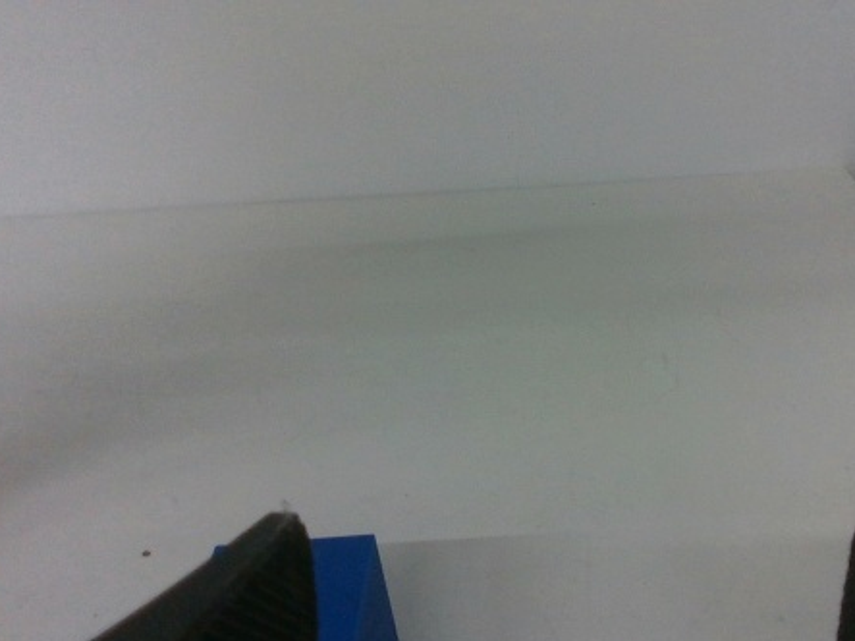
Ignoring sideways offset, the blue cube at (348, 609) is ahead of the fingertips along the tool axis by 11 centimeters.
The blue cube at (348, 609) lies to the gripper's left.
